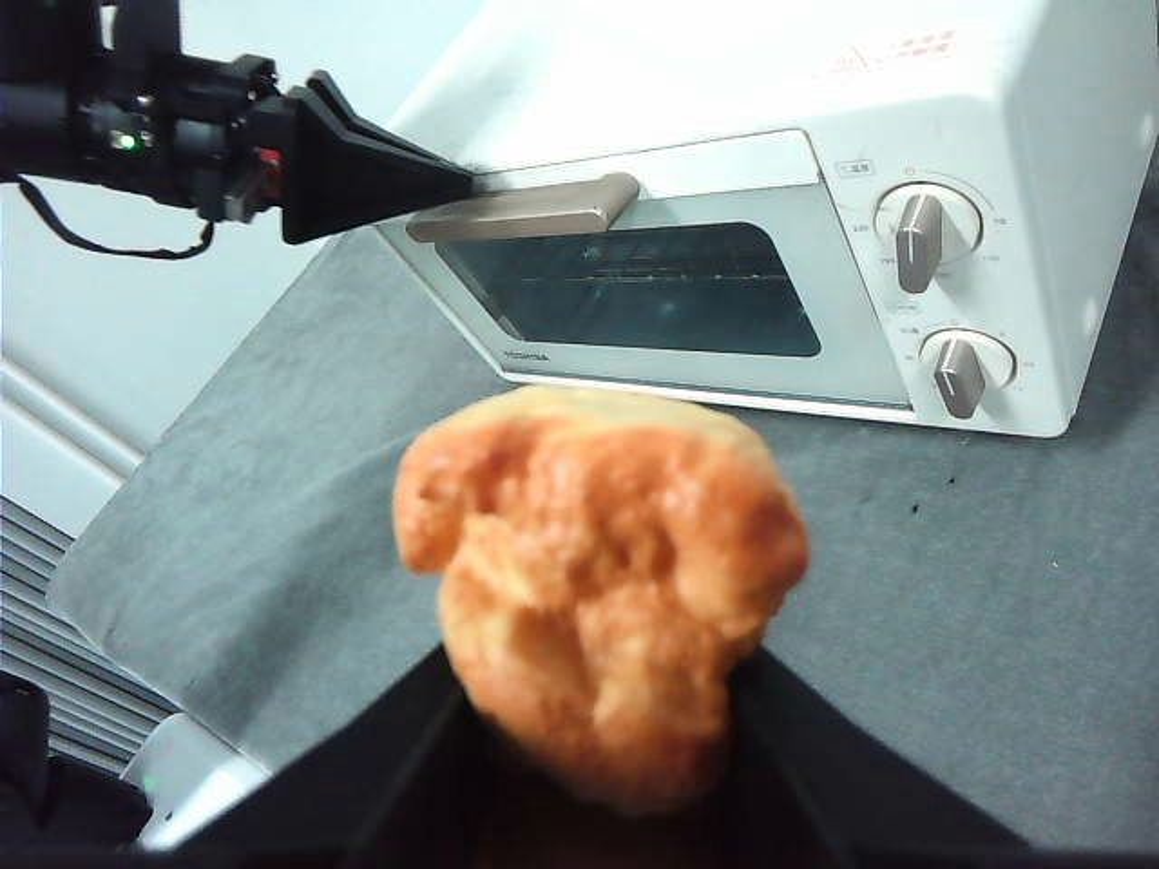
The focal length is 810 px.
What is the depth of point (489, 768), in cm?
10.4
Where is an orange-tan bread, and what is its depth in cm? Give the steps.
Location: (598, 580)
Endpoints: (395, 486), (751, 650)
Size in the image = √((751 − 395)² + (650 − 486)²) = 392 px
True size ≈ 4.3 cm
Distance = focal length × true size ÷ size in the image = 810 × 4.3 ÷ 392 = 8.9 cm
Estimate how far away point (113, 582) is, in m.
0.742
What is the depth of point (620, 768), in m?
0.083
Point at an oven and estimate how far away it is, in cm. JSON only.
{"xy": [1015, 165], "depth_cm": 26.0}
